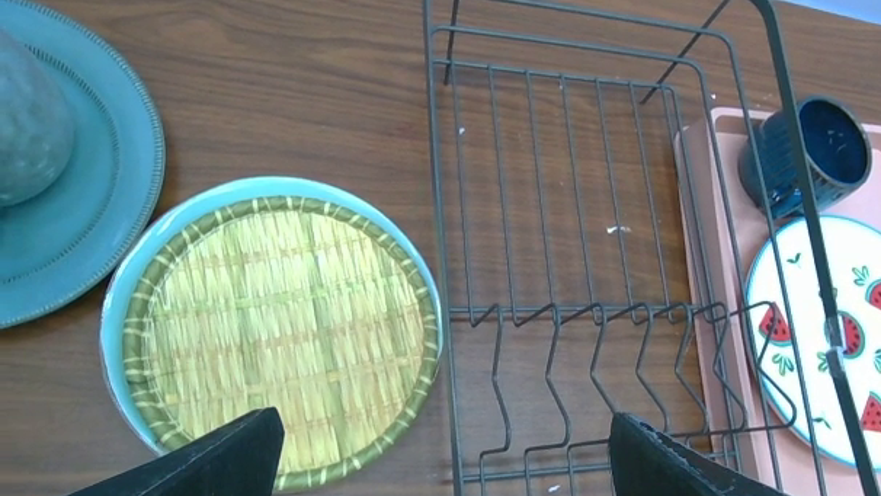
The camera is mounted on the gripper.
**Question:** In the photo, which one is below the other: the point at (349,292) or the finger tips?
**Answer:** the finger tips

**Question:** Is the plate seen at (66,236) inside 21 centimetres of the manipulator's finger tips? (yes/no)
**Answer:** no

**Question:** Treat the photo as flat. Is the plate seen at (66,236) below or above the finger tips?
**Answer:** above

